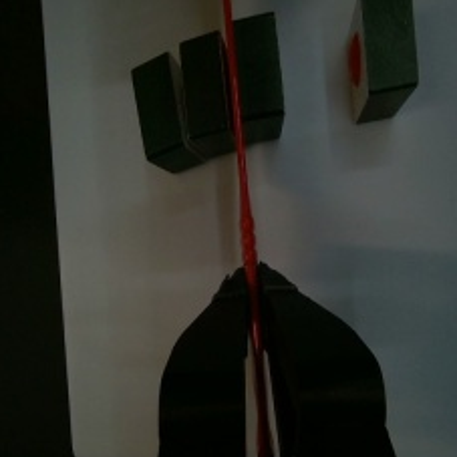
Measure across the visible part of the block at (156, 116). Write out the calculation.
Real size ≈ 2.3 cm
Endpoints: (139, 121), (183, 109)
Size in pixels = √((183 − 139)² + (121 − 109)²) = 46 px
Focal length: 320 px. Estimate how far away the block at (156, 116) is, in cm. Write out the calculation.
Depth = focal length × real size / size in pixels = 320 × 2.3 / 46 = 16.0 cm
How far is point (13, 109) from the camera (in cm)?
20.5
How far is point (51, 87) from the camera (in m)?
0.199
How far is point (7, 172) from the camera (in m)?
0.207
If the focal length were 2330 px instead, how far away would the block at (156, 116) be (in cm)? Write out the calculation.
Depth = focal length × real size / size in pixels = 2330 × 2.3 / 46 = 116.5 cm
